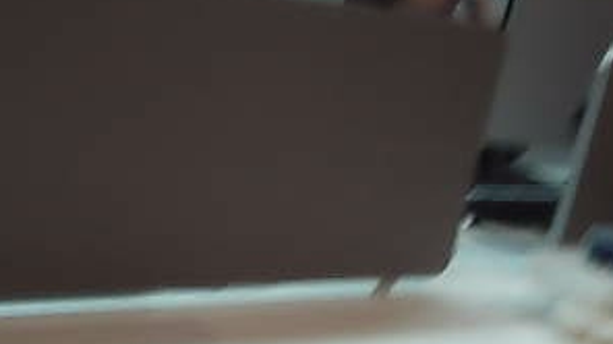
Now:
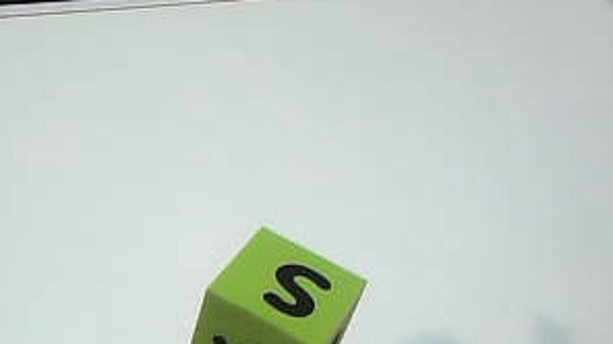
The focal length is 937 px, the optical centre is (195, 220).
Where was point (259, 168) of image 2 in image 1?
out of view
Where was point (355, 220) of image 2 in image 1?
out of view
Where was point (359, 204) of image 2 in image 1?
out of view
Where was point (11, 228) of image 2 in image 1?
out of view
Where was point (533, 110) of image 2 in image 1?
out of view
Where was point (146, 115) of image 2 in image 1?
out of view
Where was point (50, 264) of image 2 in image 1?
out of view
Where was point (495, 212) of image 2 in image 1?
out of view
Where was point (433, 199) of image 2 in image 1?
out of view
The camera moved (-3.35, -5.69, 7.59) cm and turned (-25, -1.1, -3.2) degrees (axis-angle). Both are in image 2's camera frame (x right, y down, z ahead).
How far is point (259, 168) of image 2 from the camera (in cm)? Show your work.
Same point in image 1: out of view, so can't triangulate
Estimated depth ≈ 60.4 cm
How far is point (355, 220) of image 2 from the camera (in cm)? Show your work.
Same point in image 1: out of view, so can't triangulate
Estimated depth ≈ 58.1 cm
